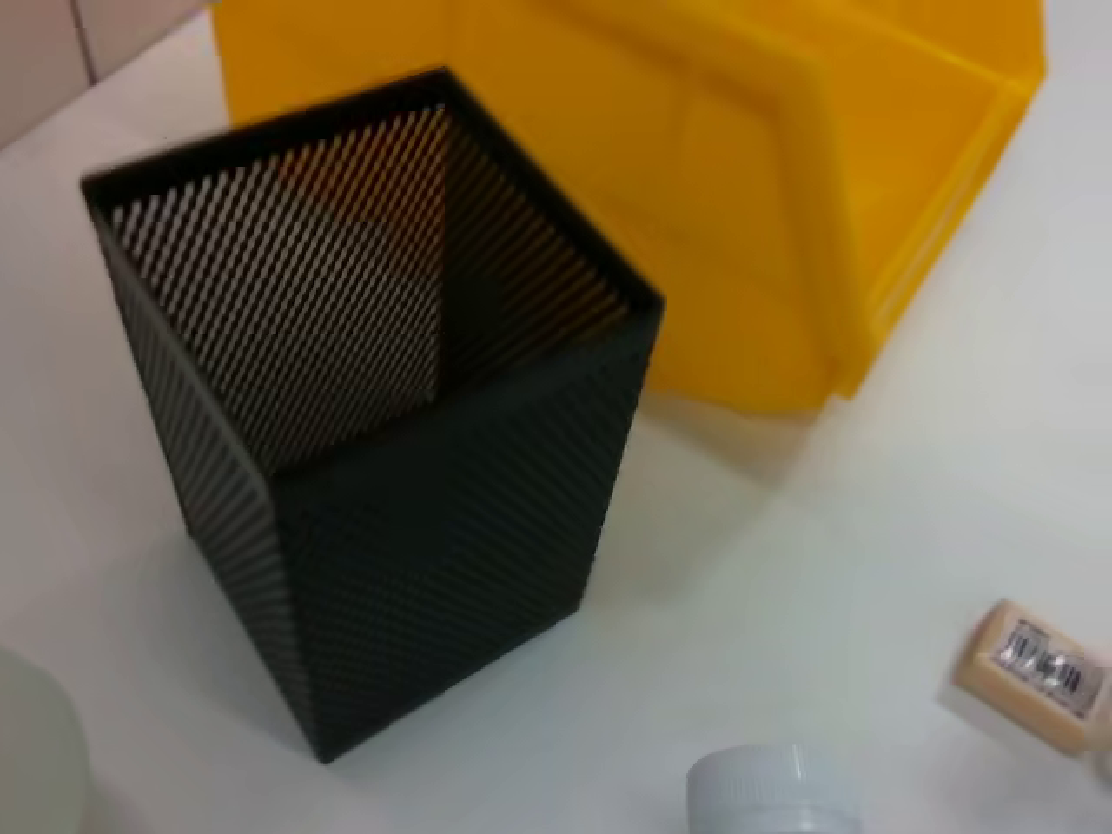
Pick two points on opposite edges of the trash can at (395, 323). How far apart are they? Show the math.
Actual size ≈ 12.6 cm
Endpoints: (327, 104), (499, 654)
Size in the image = √((499 - 327)² + (654 - 104)²) = 576 px
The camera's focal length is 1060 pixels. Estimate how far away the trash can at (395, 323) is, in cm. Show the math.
Distance from the camera = focal length · actual size / size in the image = 1060 · 12.6 / 576 = 23.2 cm
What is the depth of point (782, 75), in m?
0.204
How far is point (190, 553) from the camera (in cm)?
25.9
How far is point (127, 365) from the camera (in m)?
0.291
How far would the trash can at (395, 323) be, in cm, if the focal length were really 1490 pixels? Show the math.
Distance from the camera = focal length · actual size / size in the image = 1490 · 12.6 / 576 = 32.6 cm
